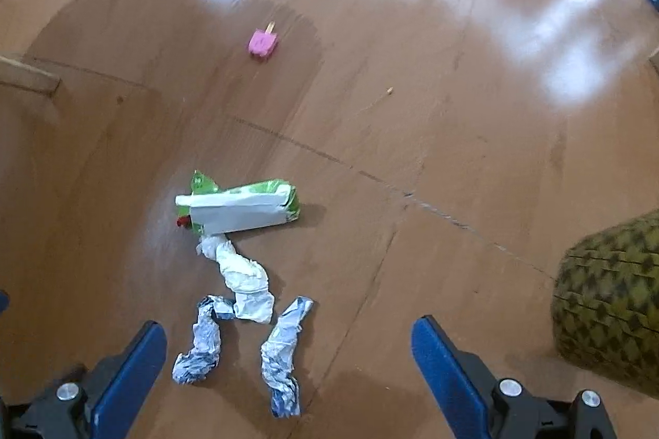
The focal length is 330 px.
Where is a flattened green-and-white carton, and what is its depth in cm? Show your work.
Position in the image: (241, 207)
Edge pixels: (175, 200), (299, 212)
Size in pixels = sqrt((299 - 175)^2 + (212 - 200)^2) = 125 px
Actual size ≈ 12.7 cm
Depth = focal length * actual size / size in pixels = 330 * 12.7 / 125 = 33.5 cm
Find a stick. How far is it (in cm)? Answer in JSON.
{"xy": [262, 44], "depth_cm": 37.9}
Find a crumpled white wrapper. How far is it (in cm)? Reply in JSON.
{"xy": [243, 282], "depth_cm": 32.9}
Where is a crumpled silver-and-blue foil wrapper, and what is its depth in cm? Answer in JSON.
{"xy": [283, 360], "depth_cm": 31.8}
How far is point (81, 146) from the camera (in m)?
0.393
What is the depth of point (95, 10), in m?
0.438
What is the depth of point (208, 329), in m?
0.328
